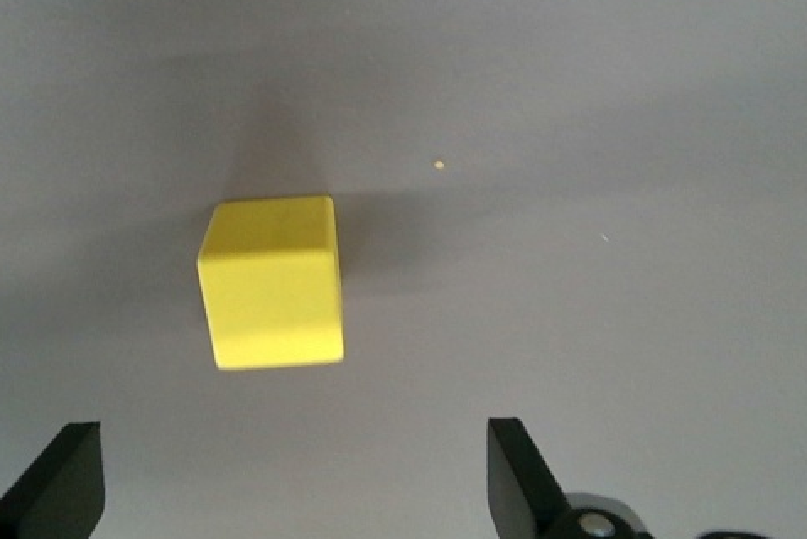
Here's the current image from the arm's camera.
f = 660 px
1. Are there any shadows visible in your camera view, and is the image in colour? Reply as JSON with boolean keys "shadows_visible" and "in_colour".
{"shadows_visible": true, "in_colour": true}
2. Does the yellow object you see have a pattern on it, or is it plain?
Plain, with no pattern
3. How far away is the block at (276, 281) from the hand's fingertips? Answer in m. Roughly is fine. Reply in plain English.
Approximately 0.08 m.
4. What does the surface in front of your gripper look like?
A plain, flat grey surface
